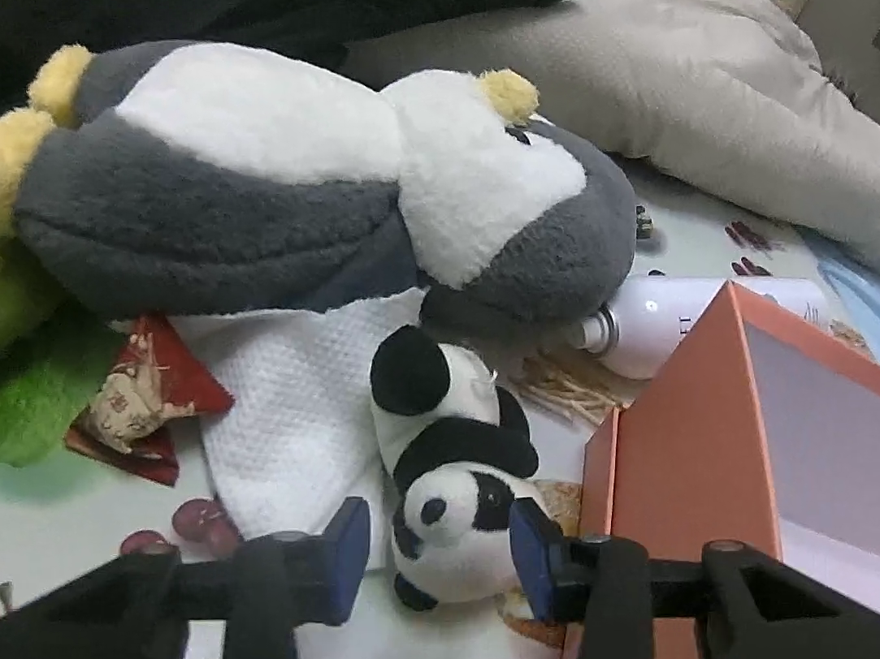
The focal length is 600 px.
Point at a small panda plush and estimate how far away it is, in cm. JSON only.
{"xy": [454, 484], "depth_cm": 19.5}
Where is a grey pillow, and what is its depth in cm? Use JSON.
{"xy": [714, 109], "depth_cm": 43.0}
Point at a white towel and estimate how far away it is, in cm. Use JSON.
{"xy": [292, 425], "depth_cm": 23.4}
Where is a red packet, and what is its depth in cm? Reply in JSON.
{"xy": [145, 409], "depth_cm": 20.4}
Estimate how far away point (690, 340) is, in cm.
23.6
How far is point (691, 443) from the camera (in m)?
0.202
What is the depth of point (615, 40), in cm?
40.3
